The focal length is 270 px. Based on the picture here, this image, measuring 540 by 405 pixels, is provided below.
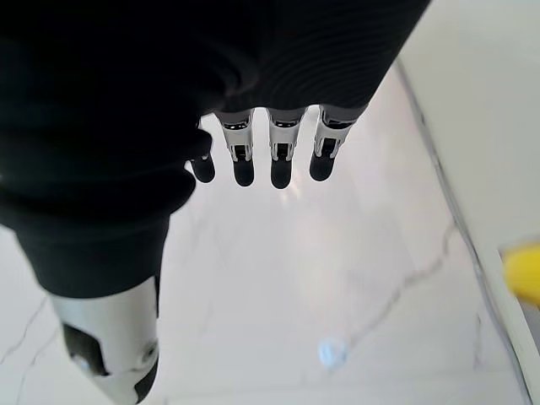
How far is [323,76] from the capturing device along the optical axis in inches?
2.92

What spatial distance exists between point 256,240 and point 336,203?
6.87 inches

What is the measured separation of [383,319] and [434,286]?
4.04 inches

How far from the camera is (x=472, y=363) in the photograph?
429mm

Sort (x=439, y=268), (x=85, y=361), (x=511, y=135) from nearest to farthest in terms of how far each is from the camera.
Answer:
(x=85, y=361), (x=511, y=135), (x=439, y=268)

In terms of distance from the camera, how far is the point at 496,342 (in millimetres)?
423

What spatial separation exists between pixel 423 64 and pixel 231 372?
0.70 metres

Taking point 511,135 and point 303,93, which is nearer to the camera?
point 303,93

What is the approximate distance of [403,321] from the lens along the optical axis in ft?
1.53

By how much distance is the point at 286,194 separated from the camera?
563mm

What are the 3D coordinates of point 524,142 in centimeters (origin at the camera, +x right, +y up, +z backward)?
(30.1, 8.3, -29.7)

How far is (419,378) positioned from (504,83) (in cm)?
44.9

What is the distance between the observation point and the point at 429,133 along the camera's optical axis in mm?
502

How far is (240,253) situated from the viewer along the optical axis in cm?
54.1

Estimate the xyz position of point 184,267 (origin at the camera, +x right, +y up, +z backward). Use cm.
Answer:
(-15.7, -11.1, -57.5)

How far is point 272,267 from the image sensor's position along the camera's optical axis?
532mm

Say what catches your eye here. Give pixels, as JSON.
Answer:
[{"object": "plate", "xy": [524, 271]}]

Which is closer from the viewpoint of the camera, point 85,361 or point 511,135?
point 85,361
